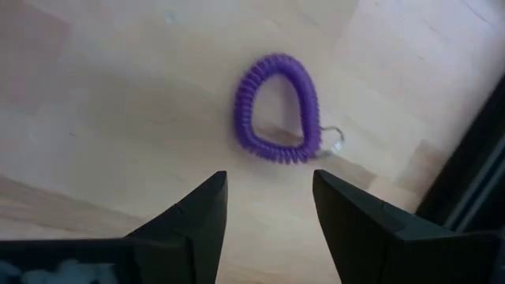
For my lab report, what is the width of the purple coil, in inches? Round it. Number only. 2
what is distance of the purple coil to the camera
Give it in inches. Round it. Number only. 5
